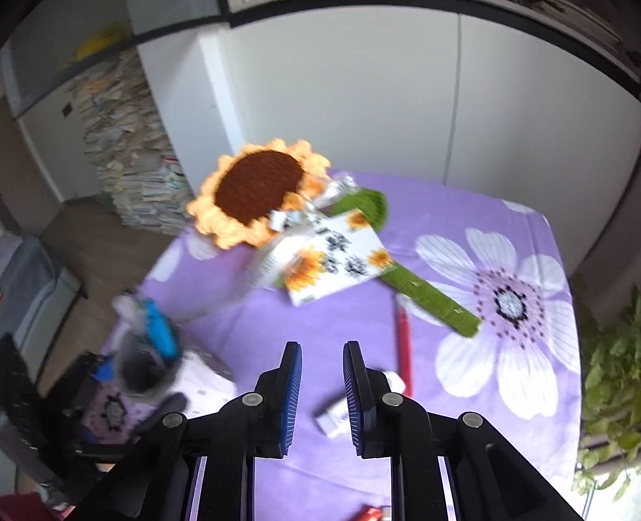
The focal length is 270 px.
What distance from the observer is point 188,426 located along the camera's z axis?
0.209 ft

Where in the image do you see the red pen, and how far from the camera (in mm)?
(404, 348), 227 mm

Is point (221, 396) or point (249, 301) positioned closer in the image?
point (221, 396)

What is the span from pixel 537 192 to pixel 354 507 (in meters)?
0.723

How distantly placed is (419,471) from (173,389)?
0.154 m

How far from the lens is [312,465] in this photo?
170 mm

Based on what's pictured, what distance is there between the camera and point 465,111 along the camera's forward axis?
43.6 cm

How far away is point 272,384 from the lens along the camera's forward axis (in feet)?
0.306

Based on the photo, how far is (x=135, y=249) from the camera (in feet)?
4.011

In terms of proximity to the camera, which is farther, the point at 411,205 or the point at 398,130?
the point at 398,130

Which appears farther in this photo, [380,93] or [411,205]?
[380,93]

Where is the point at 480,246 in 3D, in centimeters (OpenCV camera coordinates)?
(20.6, -2.1, 30.0)

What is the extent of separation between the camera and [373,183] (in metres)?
0.406

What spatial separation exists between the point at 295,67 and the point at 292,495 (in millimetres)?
707

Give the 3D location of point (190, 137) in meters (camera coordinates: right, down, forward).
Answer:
(-0.367, -0.357, 0.636)

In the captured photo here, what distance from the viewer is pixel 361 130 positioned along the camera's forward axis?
564mm

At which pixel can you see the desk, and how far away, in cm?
(469,402), 18.6 cm

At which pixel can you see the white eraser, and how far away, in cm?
(335, 418), 18.6 cm

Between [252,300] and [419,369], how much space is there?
0.189m

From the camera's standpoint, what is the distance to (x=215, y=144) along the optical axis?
2.093 ft
